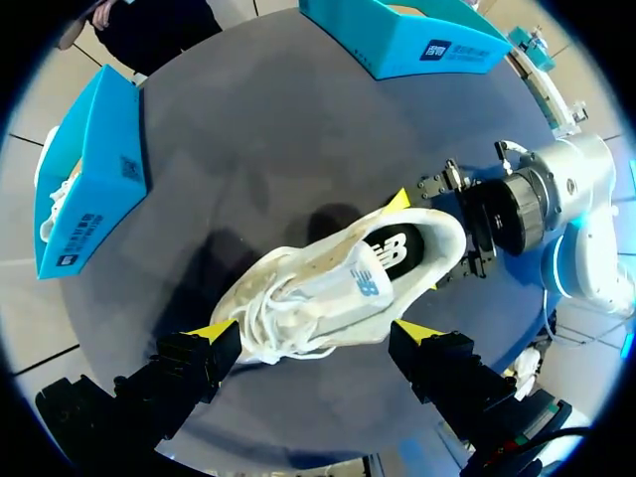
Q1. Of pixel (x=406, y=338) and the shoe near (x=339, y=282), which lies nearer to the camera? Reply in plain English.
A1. Comparing how far pixel (x=406, y=338) and the shoe near (x=339, y=282) are from the camera, the nearer is pixel (x=406, y=338).

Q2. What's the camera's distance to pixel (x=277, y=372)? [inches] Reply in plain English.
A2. In camera coordinates, pixel (x=277, y=372) has a depth of 10.1 inches.

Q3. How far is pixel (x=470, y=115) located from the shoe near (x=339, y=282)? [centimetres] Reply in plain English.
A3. Taking depth into account, pixel (x=470, y=115) and the shoe near (x=339, y=282) are 38.6 centimetres apart.

